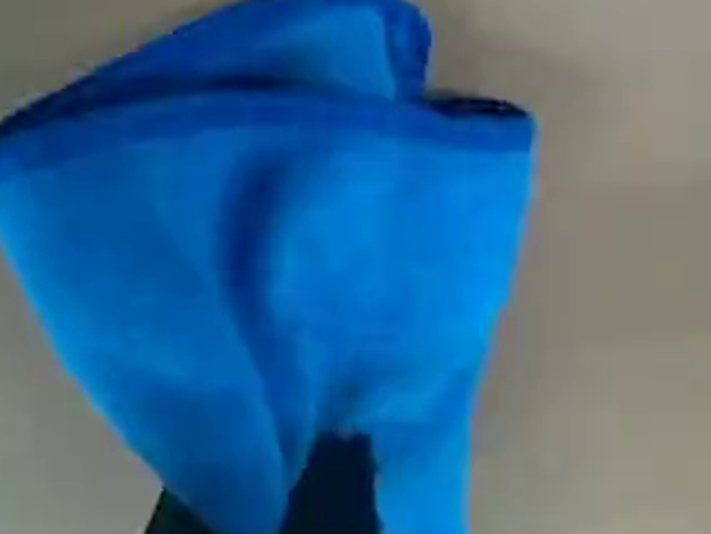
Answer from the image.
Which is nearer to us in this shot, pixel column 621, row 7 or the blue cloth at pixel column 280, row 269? the blue cloth at pixel column 280, row 269
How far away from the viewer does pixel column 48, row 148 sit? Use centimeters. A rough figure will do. 14 centimeters
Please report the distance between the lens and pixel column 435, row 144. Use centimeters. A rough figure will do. 15 centimeters
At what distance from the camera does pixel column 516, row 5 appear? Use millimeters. 175 millimeters
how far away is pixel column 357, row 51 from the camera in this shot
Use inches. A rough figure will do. 6 inches
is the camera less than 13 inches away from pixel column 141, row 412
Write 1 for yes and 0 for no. 1
